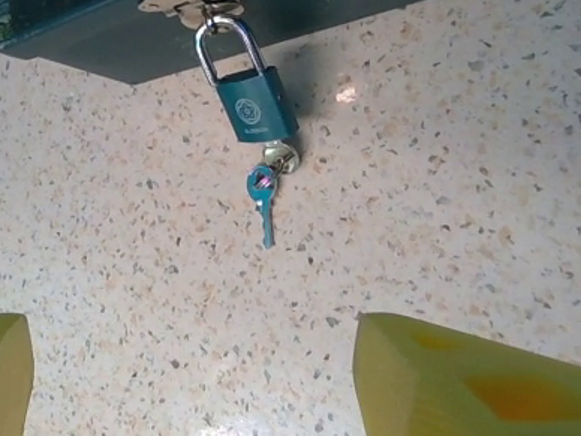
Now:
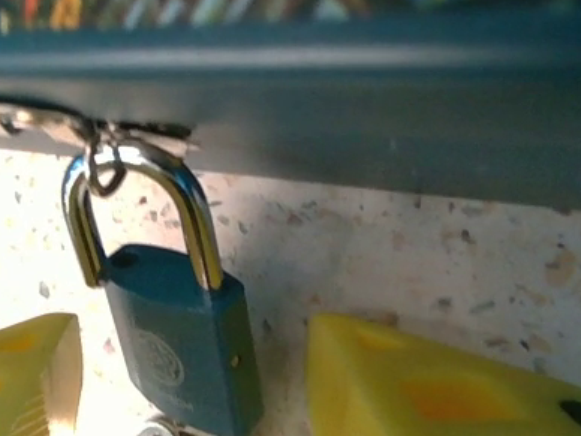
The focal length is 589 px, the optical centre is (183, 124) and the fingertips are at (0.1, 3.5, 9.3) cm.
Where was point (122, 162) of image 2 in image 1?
[217, 19]
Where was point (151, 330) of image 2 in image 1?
[242, 97]
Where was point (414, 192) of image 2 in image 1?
[345, 22]
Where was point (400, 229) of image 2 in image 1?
[344, 41]
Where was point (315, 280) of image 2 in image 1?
[314, 76]
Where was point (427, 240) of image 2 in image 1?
[356, 41]
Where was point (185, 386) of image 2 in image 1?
[261, 119]
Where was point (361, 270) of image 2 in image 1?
[332, 64]
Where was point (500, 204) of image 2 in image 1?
[379, 14]
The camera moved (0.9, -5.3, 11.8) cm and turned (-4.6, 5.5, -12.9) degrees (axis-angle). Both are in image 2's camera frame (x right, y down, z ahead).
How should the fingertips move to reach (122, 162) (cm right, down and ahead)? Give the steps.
In image 1: (217, 19)
Lens distortion: small
Without the rotation = (217, 19) rotated by (4.6, -5.5, 12.9) degrees = (189, -26)
Shift in y = -26 - 162 = -188 px
Pixels from centre = -26 - 124 = -150 px
Depth = (focal length × move down - pixels from centre × move ahead) / shift = (589 × (-5.3) - (-150) × 11.8) / (-188) = (-3121.7 - (-1770)) / (-188) = -1351.7 / (-188) = 7.2 cm
Right of the camera = (x - centre x) × depth / focal length = (122 - 183) × 7.2 / 589 = -0.7 cm
Down from the camera = (y - centre y) × depth / focal length = (162 - 124) × 7.2 / 589 = 0.5 cm
From the fingertips = (right, down, depth) - fingertips = (-0.7, 0.5, 7.2) - (0.1, 3.5, 9.3) = (-0.8, -3.0, -2.1) cm
Between the fingers? no
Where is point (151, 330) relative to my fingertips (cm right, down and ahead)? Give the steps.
In image 1: (242, 97)
Lens distortion: small
Without the rotation = (242, 97) rotated by (4.6, -5.5, 12.9) degrees = (196, 58)
Shift in y = 58 - 330 = -272 px
Pixels from centre = 58 - 124 = -66 px
Depth = (focal length × move down - pixels from centre × move ahead) / shift = (589 × (-5.3) - (-66) × 11.8) / (-272) = (-3121.7 - (-778.8)) / (-272) = -2342.9 / (-272) = 8.6 cm
Right of the camera = (x - centre x) × depth / focal length = (151 - 183) × 8.6 / 589 = -0.5 cm
Down from the camera = (y - centre y) × depth / focal length = (330 - 124) × 8.6 / 589 = 3.0 cm
From the fingertips = (right, down, depth) - fingertips = (-0.5, 3.0, 8.6) - (0.1, 3.5, 9.3) = (-0.6, -0.5, -0.7) cm
Between the fingers? yes
